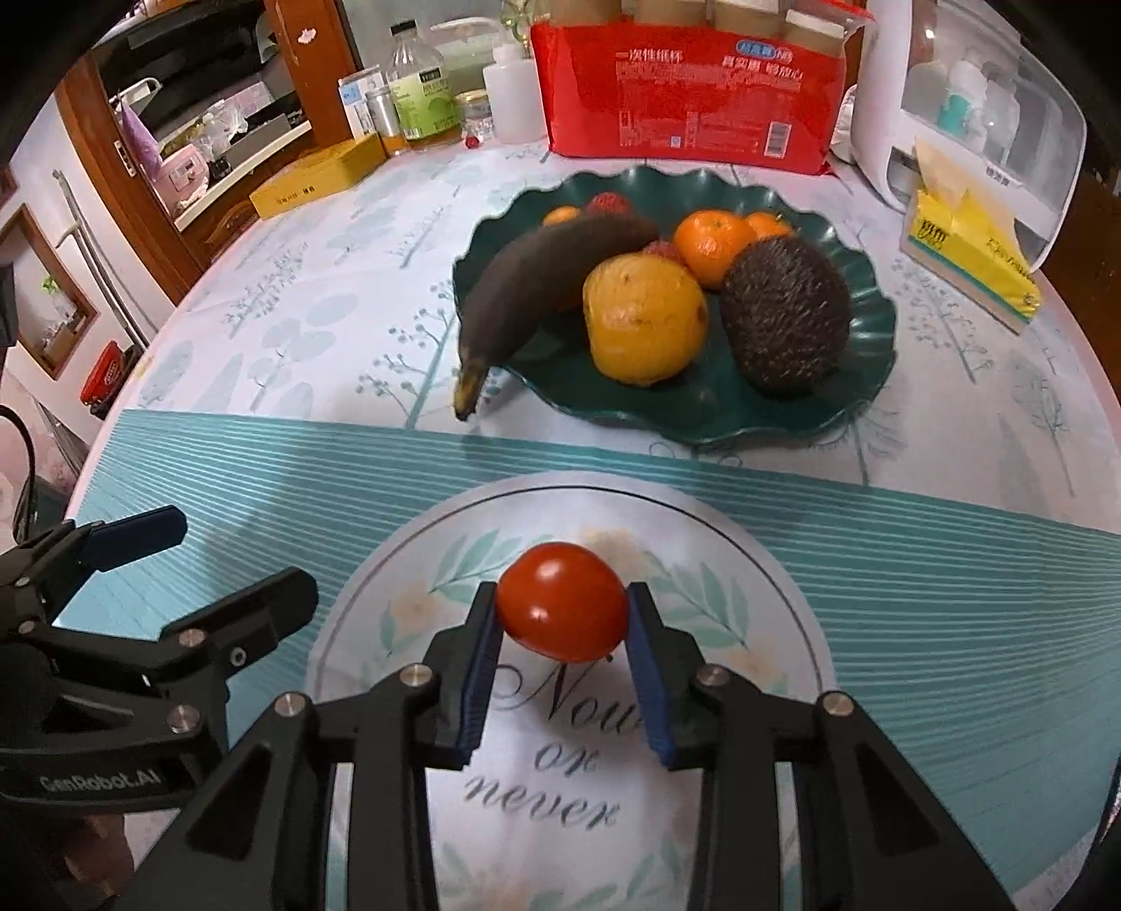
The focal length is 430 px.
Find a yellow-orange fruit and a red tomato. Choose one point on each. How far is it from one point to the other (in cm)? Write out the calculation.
Yellow-orange fruit: pixel (645, 319), depth ≈ 14.3 cm
Red tomato: pixel (562, 601), depth ≈ 10.3 cm
Gap across the image ≈ 9.2 cm
Depth gap = 14.3 - 10.3 = 4.0 cm
Distance = √(gap across the image² + depth gap²) = √(9.2² + 4.0²) = 10.0 cm
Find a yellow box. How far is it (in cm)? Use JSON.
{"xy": [316, 179], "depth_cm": 36.6}
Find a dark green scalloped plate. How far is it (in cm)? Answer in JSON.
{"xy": [862, 393], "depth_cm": 14.6}
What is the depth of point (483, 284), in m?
0.150
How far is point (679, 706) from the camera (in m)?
0.069
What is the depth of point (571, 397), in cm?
16.3
